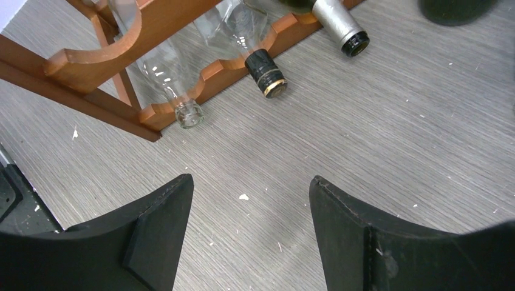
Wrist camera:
Q: If the camera had to dodge the wine rack seen at (65,78), which way should it dodge, left or right?
A: Right
Q: Stitching this image onto the left end of a panorama, would the labelled dark bottle seen at (451,13) sit nearer the stitch line than the far edge?
A: Yes
Q: If the image centre were the origin and the x-axis pointed right, would the labelled dark bottle seen at (451,13)'s x value be positive or negative?
A: Positive
